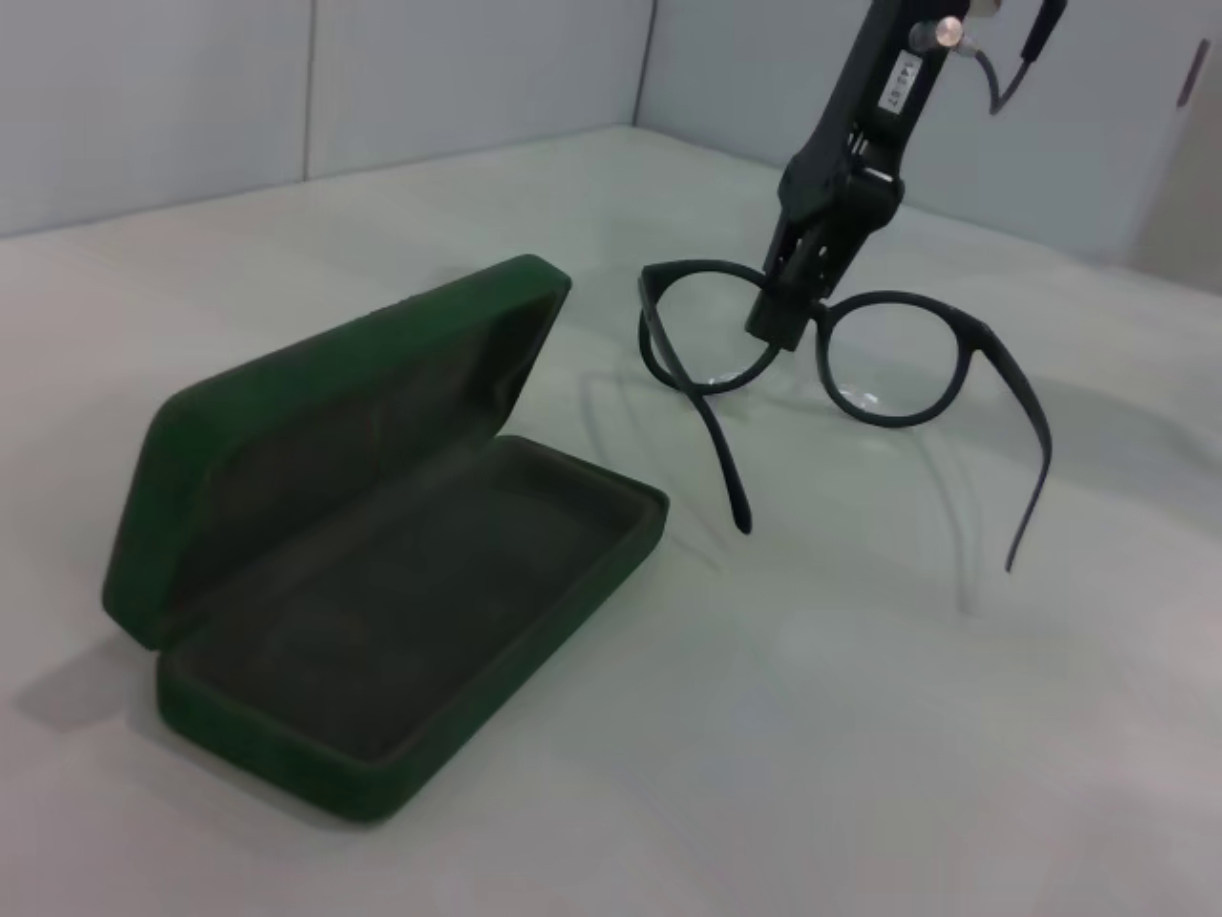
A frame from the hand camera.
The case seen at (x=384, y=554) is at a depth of 0.318 meters.
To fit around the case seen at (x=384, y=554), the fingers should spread 0.099 meters.
